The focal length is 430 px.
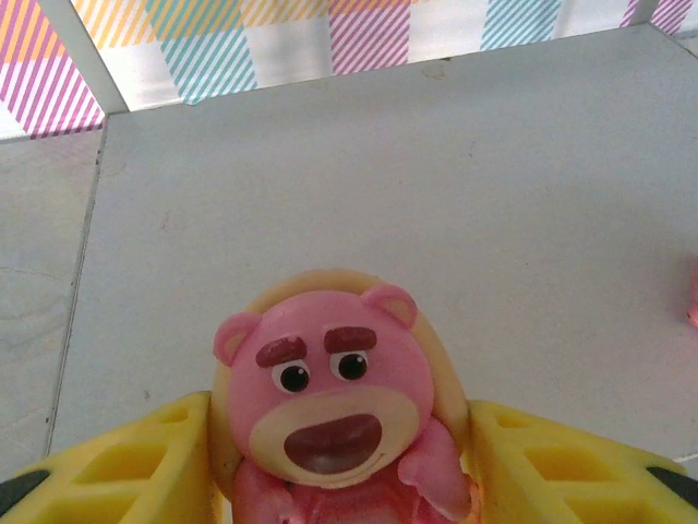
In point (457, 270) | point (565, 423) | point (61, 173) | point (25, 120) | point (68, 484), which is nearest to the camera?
point (68, 484)

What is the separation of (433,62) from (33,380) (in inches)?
13.26

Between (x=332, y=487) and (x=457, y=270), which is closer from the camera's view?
(x=332, y=487)

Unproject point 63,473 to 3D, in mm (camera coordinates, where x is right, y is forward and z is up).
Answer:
(-41, 63, -31)

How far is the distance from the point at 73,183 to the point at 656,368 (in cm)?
48.1

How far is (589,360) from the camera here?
123mm

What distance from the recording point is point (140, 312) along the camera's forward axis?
0.141 metres

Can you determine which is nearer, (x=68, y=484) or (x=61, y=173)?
(x=68, y=484)

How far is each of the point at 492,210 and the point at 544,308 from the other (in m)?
0.043

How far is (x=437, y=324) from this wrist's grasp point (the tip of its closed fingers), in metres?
0.052

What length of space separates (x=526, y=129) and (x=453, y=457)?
0.508 ft

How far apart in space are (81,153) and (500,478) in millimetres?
511

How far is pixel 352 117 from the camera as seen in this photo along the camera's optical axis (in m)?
0.195

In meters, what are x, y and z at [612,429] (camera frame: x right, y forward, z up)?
(0.071, 0.112, -0.044)

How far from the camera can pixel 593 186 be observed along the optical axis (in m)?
0.163

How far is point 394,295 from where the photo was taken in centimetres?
7.8

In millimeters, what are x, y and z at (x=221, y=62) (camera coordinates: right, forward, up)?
(-129, 456, 215)

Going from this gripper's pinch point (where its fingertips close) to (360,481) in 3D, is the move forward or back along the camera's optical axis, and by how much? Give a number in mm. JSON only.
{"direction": "back", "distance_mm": 20}

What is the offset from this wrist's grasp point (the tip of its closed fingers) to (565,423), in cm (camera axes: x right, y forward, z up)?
(5.9, 2.0, -0.7)

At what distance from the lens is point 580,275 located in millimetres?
140

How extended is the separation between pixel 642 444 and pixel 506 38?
50.8 centimetres

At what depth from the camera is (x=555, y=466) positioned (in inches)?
2.77

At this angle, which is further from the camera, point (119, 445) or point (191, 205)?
point (191, 205)

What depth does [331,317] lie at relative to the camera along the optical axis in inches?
2.99

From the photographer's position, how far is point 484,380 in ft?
0.398

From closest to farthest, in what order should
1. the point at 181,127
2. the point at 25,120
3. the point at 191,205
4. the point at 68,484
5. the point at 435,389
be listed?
the point at 68,484 → the point at 435,389 → the point at 191,205 → the point at 181,127 → the point at 25,120

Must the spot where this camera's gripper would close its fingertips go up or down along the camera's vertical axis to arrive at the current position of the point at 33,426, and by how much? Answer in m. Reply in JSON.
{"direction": "down", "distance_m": 0.074}
